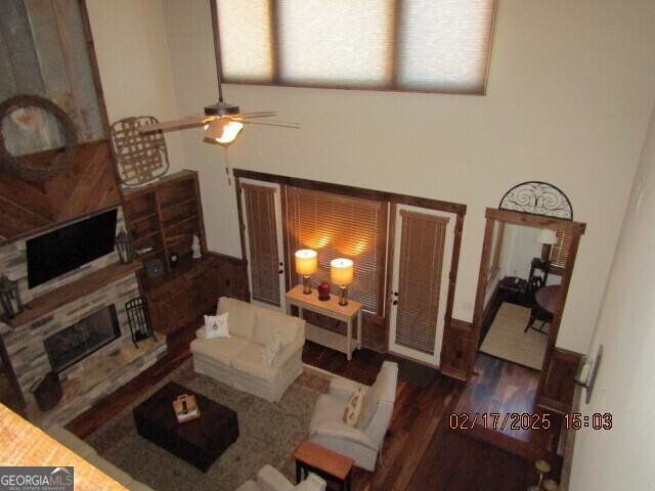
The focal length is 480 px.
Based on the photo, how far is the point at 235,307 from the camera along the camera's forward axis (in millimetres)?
6574

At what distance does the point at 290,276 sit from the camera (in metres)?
7.31

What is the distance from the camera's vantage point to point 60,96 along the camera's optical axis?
17.4 feet

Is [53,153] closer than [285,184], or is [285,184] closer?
[53,153]

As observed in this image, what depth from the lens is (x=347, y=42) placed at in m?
5.60

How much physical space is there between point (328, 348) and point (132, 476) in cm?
300

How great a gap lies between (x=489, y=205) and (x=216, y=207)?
4293 millimetres

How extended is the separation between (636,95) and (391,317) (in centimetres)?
381

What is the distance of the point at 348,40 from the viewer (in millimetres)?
5590

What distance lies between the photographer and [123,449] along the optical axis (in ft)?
17.2

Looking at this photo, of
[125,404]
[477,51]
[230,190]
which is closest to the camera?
[477,51]

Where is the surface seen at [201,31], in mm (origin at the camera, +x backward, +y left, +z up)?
(-6574, 1749, 2967)

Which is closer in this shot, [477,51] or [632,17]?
[632,17]

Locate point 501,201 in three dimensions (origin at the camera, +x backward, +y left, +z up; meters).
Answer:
(-5.29, -1.94, 0.50)

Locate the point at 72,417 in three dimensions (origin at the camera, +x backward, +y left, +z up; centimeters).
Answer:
(-572, 307, -208)

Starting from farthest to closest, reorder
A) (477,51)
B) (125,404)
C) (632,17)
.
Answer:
(125,404), (477,51), (632,17)

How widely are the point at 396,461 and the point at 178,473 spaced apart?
2302 millimetres

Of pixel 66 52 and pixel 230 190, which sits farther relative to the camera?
pixel 230 190

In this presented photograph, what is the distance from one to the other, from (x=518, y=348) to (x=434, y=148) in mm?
3588

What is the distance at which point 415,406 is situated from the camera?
5883mm

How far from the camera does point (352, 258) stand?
6.60 meters

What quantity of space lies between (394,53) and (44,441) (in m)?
5.44

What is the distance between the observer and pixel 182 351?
693 centimetres
